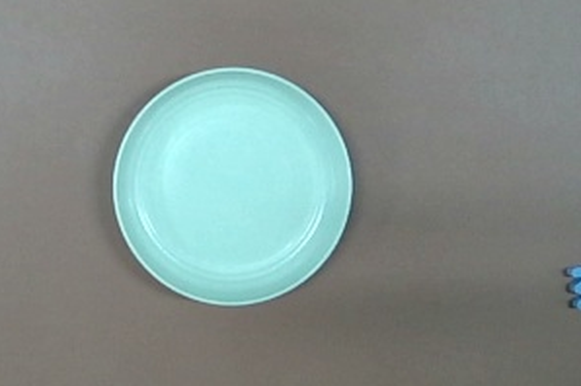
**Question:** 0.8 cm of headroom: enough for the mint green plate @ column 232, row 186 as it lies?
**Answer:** Nope.

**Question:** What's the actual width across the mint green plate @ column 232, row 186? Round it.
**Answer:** 20 cm.

